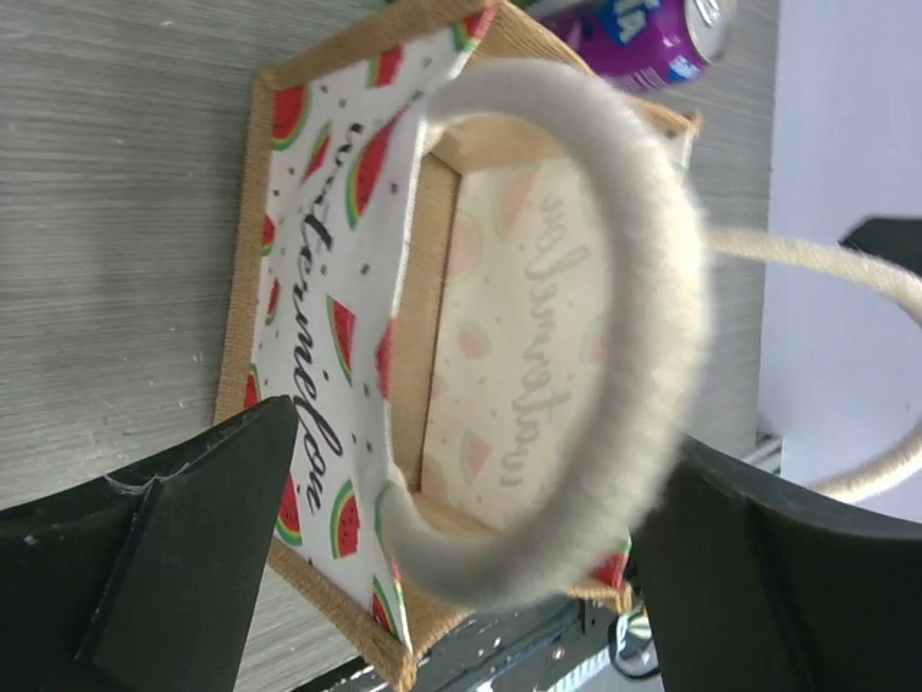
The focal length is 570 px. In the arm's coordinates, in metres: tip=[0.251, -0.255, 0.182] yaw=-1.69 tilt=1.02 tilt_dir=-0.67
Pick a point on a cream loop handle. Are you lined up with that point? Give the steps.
Cream loop handle: at (888, 469)
Spot straight below the gripper: (264, 369)
Gap right in the image ≈ 0.153 m
Gap up in the image ≈ -0.029 m
Image right, in the arm's axes = (cos(yaw), sin(yaw)) = (cos(-1.69), sin(-1.69)) = (-0.119, -0.993)
Image up, in the arm's axes = (-sin(yaw), cos(yaw)) = (0.993, -0.119)
Move = gap right × image right + gap up × image up = 0.153 × (-0.119, -0.993) + (-0.029) × (0.993, -0.119) = (-0.047, -0.148) m
Goal = tip + move = (0.251, -0.255) + (-0.047, -0.148) = (0.204, -0.403) m
Distance to move = √((-0.047)² + (-0.148)²) = 0.155 m
Lined up (within 0.02 m)? 0.155 ≥ 0.02, so no
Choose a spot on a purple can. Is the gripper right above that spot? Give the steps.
Purple can: at (644, 43)
Spot straight below the gripper: (264, 369)
Gap right in the image ≈ 0.192 m
Gap up in the image ≈ 0.175 m
Image right, in the arm's axes = (cos(yaw), sin(yaw)) = (cos(-1.69), sin(-1.69)) = (-0.119, -0.993)
Image up, in the arm's axes = (-sin(yaw), cos(yaw)) = (0.993, -0.119)
Move = gap right × image right + gap up × image up = 0.192 × (-0.119, -0.993) + 0.175 × (0.993, -0.119) = (0.151, -0.211) m
Goal = tip + move = (0.251, -0.255) + (0.151, -0.211) = (0.402, -0.466) m
Distance to move = √(0.151² + (-0.211)²) = 0.259 m
Lined up (within 0.02 m)? 0.259 ≥ 0.02, so no
